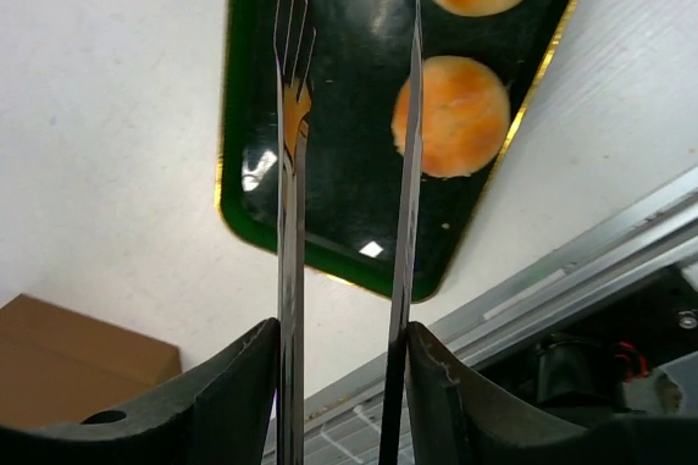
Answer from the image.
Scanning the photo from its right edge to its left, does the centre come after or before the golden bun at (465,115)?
After.

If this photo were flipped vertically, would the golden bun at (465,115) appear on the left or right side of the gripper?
Right.

